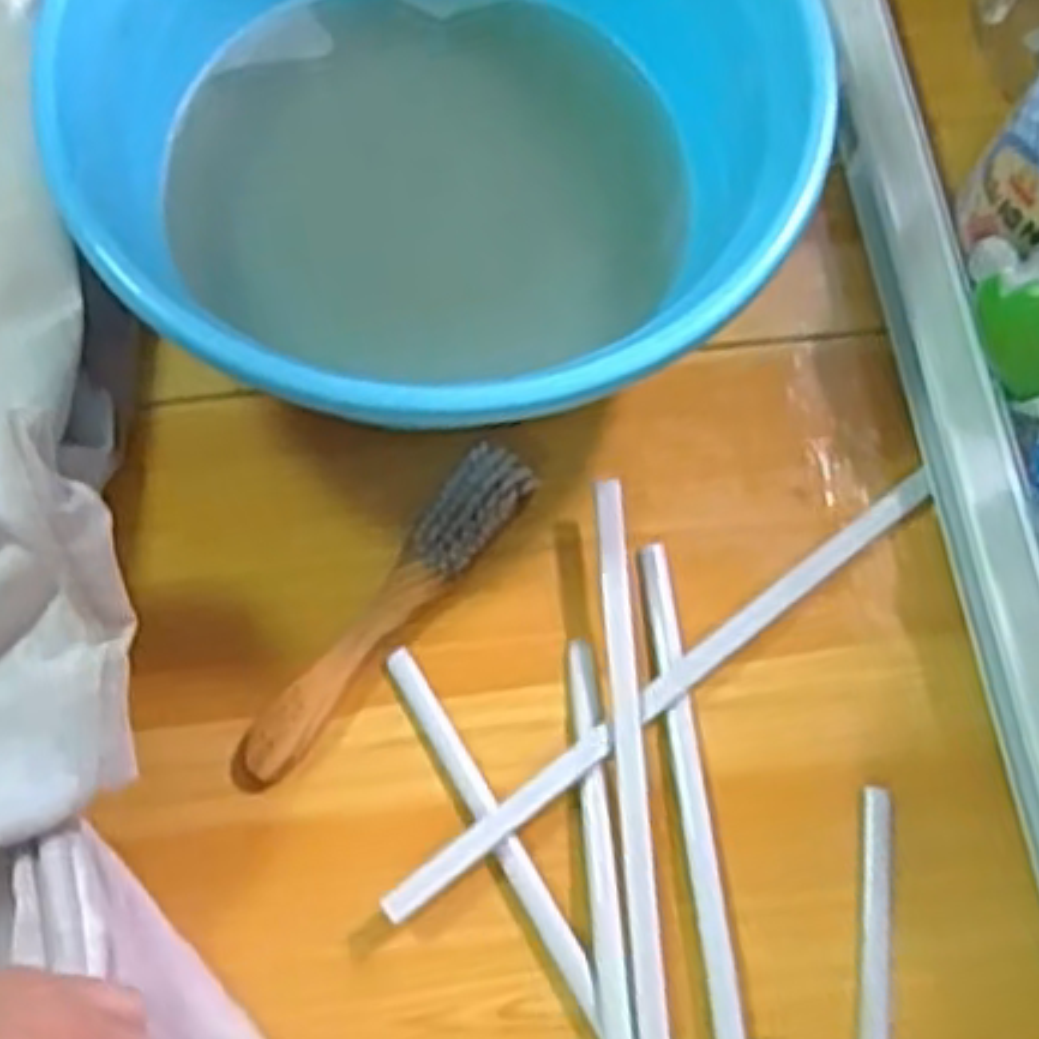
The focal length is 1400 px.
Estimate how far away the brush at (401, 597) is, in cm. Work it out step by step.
Edges: (516, 453), (246, 792)
Physical size across the view ≈ 20.7 cm
Size in pixels = √((516 − 246)² + (792 − 453)²) = 433 px
Distance from the camera = focal length × physical size / size in pixels = 1400 × 20.7 / 433 = 66.9 cm
